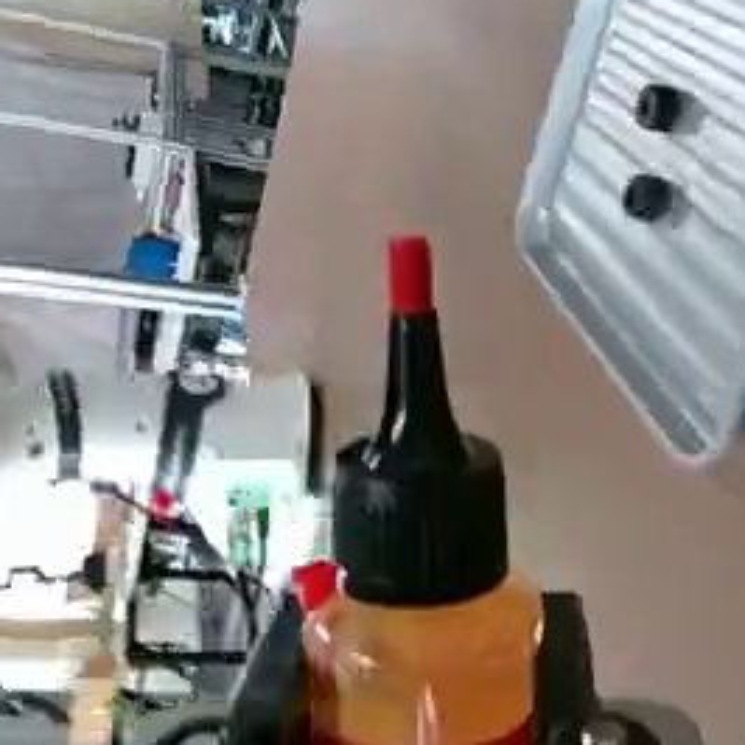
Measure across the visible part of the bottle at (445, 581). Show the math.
Actual size ≈ 2.3 cm
Opposite edges: (340, 581), (525, 581)
Size in pixels = 525 − 340 = 185 px
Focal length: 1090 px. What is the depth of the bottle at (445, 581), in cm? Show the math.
Depth = focal length × actual size / size in pixels = 1090 × 2.3 / 185 = 13.6 cm
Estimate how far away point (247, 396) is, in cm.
107.7
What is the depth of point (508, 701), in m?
0.126
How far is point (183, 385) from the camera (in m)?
1.062
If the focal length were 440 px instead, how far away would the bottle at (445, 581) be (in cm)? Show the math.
Depth = focal length × actual size / size in pixels = 440 × 2.3 / 185 = 5.5 cm
